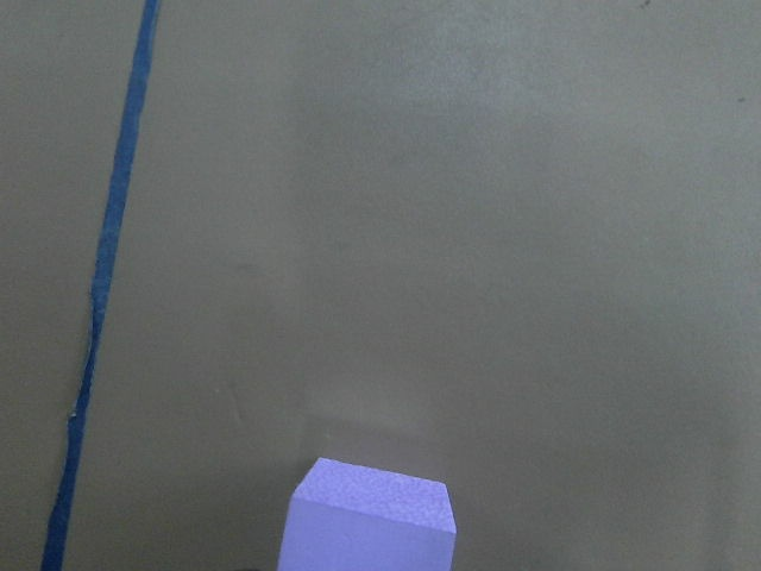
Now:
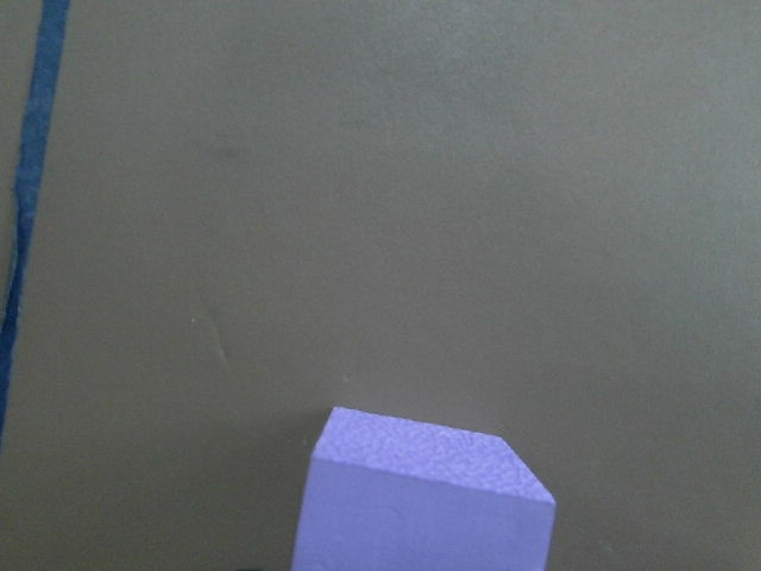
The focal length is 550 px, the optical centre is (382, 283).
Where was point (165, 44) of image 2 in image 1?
[201, 188]
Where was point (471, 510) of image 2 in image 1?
[398, 536]
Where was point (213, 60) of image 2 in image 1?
[235, 199]
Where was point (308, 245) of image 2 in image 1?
[302, 336]
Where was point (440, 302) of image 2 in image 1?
[399, 379]
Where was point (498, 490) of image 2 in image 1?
[417, 523]
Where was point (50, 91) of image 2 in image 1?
[118, 221]
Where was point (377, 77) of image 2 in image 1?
[354, 212]
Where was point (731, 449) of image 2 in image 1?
[623, 496]
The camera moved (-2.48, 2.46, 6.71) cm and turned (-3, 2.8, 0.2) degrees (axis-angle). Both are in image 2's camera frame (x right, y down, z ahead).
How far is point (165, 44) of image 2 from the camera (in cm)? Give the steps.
Match in image 1: (201, 188)
Lens distortion: small
With the camera's turn undone = (201, 188) rotated by (3, -2.8, -0.2) degrees = (168, 157)
Shift in y = 157 - 44 = 113 px
Pixels from centre = 157 - 283 = -126 px
Depth = (focal length * move down - pixels from centre * move ahead) / shift = (550 * 2.46 - (-126) * 6.71) / 113 = (1353 - (-845.46)) / 113 = 2198.46 / 113 = 19.5 cm
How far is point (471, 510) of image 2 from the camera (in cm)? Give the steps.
Match in image 1: (398, 536)
Lens distortion: small
With the camera's turn undone = (398, 536) rotated by (3, -2.8, -0.2) degrees = (372, 502)
Shift in x = 372 - 471 = -99 px
Pixels from centre = 372 - 382 = -10 px
Depth = (focal length * move right - pixels from centre * move ahead) / shift = (550 * (-2.48) - (-10) * 6.71) / (-99) = (-1364 - (-67.1)) / (-99) = -1296.9 / (-99) = 13.1 cm
